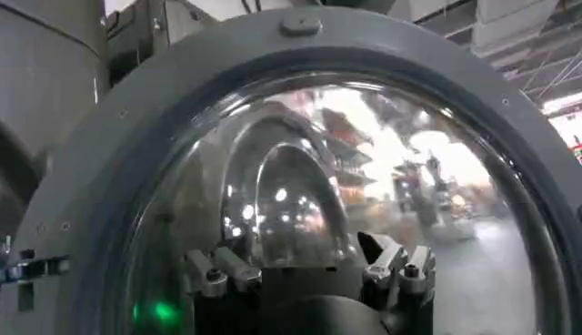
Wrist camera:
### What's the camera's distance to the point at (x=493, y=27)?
Around 6.102m.

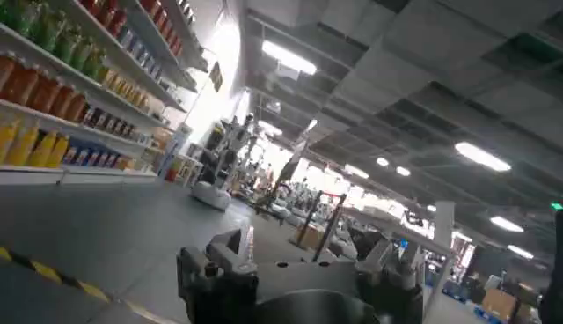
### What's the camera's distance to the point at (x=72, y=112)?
Around 2.001m.

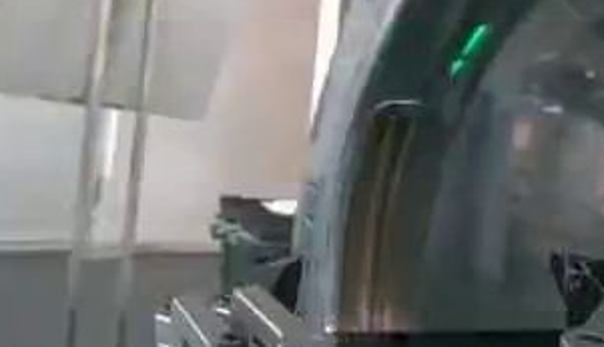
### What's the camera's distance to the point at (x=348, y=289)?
Around 0.422m.

